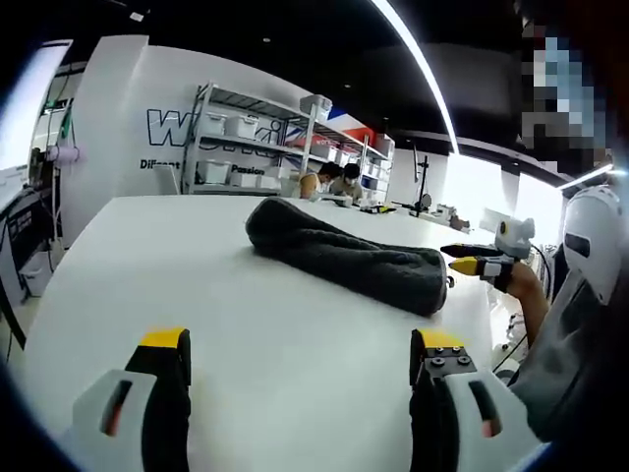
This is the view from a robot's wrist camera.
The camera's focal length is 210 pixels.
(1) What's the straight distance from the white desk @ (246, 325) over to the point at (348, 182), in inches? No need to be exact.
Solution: Approximately 105 in
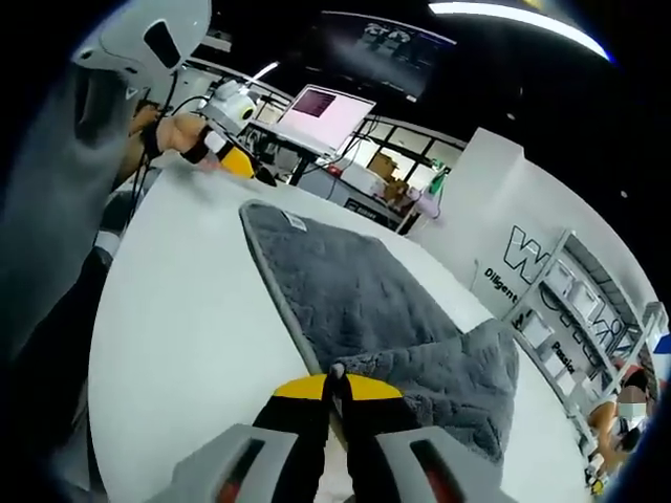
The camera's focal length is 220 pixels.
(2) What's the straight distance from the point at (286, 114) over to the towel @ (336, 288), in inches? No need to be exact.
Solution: Approximately 32 in
